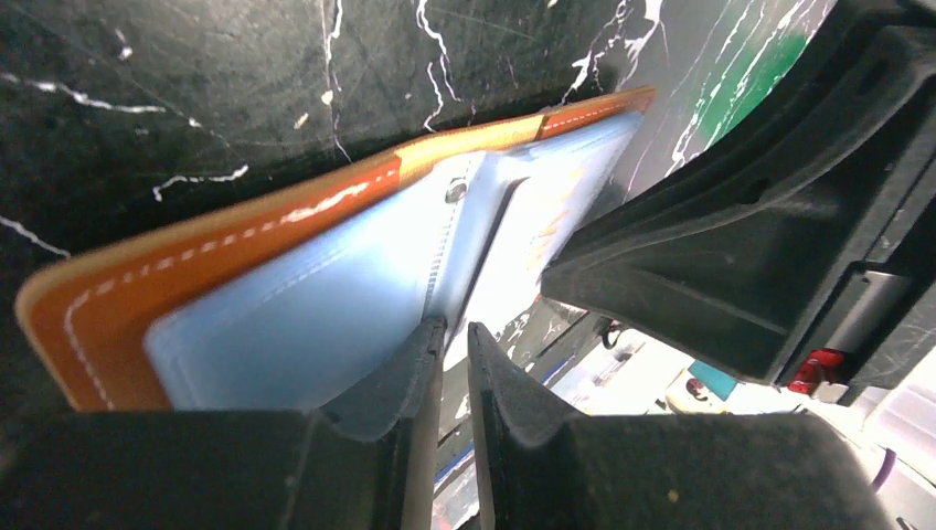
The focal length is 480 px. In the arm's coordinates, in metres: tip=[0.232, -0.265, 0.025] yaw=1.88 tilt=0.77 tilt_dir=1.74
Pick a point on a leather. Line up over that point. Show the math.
Leather: at (92, 300)
Spot straight below the gripper: (451, 326)
Offset right in the image ≈ -0.059 m
Offset up in the image ≈ 0.083 m
Image right, in the arm's axes = (cos(yaw), sin(yaw)) = (cos(1.88), sin(1.88)) = (-0.304, 0.953)
Image up, in the arm's axes = (-sin(yaw), cos(yaw)) = (-0.953, -0.304)
Move = offset right * image right + offset up * image up = -0.059 * (-0.304, 0.953) + 0.083 * (-0.953, -0.304) = (-0.061, -0.081) m
Target = tip + move = (0.232, -0.265) + (-0.061, -0.081) = (0.171, -0.346) m
Length of the move = sqrt((-0.061)^2 + (-0.081)^2) = 0.101 m
Already lined up (within 0.02 m)? 0.101 >= 0.02, so no
